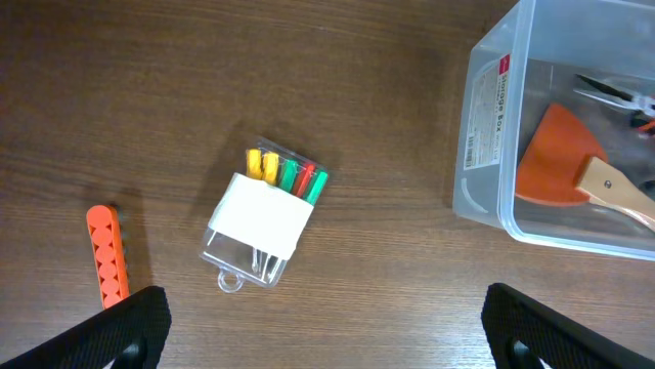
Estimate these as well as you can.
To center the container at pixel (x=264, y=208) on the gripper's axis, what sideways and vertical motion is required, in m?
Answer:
Left by 0.051 m, down by 0.061 m
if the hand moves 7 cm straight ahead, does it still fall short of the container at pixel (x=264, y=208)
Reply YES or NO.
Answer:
YES
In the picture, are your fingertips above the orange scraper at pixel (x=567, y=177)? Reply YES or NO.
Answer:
NO
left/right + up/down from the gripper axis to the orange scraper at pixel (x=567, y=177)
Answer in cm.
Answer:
Right by 22.5 cm, down by 5.8 cm
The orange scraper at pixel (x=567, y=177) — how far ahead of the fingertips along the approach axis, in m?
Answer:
0.212 m
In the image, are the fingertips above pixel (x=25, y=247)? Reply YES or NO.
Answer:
NO
